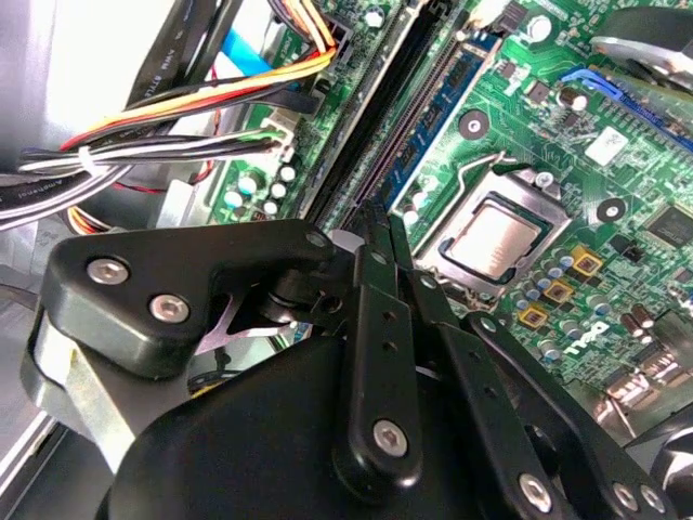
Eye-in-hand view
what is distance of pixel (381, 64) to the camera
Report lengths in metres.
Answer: 0.140 m.
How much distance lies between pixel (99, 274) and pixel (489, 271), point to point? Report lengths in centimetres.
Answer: 16.8 cm.
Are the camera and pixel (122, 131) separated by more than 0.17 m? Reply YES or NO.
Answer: NO.
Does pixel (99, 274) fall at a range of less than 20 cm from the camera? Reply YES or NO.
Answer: YES.
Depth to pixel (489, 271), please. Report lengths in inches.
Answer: 7.9 in.
